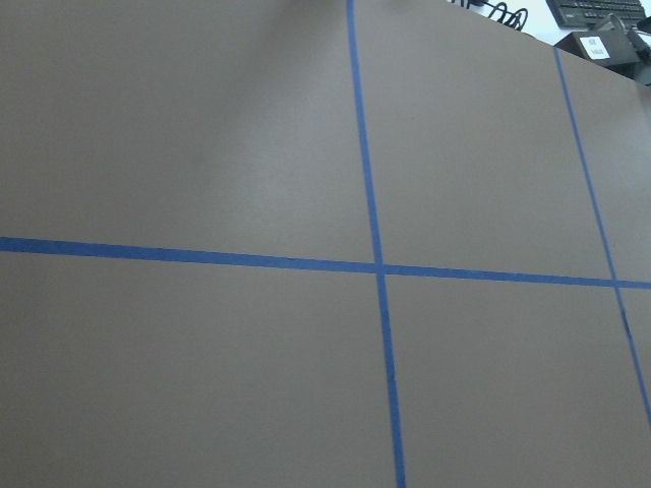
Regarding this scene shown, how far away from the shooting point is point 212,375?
0.35m

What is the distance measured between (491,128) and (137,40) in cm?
43.4

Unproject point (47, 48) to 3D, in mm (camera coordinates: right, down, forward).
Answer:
(-220, -156, 371)

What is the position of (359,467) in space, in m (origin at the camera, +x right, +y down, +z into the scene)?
(0.028, 0.182, 0.389)

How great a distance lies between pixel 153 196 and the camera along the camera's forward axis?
0.38 meters

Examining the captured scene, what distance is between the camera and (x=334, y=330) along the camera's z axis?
416 millimetres

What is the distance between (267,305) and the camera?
39.3 centimetres

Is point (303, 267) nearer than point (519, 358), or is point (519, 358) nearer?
point (303, 267)

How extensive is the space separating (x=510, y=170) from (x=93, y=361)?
0.52m

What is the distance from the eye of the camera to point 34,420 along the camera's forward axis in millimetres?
296

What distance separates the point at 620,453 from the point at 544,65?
557mm

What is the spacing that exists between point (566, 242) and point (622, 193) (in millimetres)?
195

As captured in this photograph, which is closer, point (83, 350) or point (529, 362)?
point (83, 350)

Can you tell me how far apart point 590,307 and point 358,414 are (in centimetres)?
37.4

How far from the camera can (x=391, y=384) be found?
0.43 metres

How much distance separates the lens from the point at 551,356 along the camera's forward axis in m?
0.54

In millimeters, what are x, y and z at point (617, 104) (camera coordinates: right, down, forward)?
(507, -246, 816)

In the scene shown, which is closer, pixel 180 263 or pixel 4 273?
pixel 4 273

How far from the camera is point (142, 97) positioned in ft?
1.31

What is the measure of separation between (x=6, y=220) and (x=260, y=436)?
0.24 metres

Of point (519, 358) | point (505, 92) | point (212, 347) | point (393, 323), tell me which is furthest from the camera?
point (505, 92)

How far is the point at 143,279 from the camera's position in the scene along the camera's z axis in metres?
0.35

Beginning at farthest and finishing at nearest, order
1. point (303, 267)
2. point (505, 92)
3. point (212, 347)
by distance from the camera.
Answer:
point (505, 92) > point (303, 267) > point (212, 347)
